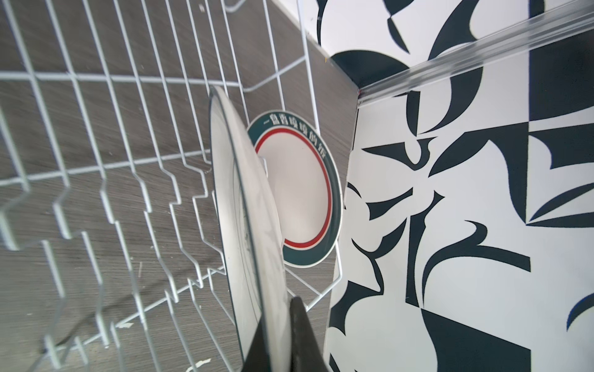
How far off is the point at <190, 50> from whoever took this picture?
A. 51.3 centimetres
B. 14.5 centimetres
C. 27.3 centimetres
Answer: C. 27.3 centimetres
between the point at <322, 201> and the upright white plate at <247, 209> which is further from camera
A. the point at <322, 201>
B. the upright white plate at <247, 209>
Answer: A. the point at <322, 201>
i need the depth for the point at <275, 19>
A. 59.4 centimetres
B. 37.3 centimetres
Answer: B. 37.3 centimetres
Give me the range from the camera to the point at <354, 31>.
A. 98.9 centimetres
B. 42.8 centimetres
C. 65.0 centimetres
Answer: B. 42.8 centimetres
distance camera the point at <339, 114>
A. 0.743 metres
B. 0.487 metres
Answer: B. 0.487 metres
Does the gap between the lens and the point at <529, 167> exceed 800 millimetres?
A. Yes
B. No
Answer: B. No
